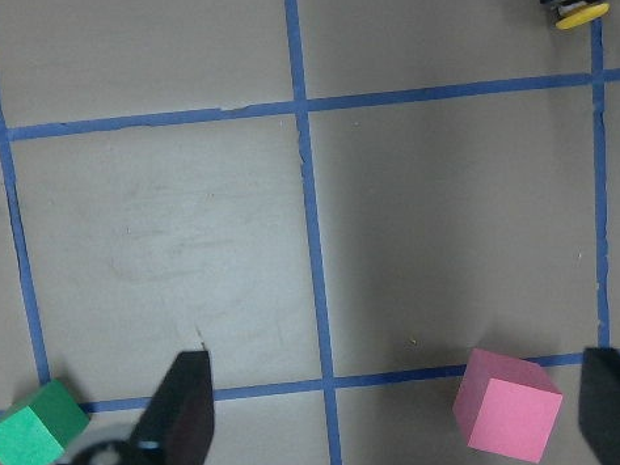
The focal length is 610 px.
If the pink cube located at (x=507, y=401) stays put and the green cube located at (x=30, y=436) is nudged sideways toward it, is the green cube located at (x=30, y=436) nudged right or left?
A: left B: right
B
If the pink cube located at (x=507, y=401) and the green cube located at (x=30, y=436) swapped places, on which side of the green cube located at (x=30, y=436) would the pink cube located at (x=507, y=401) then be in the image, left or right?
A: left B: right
A
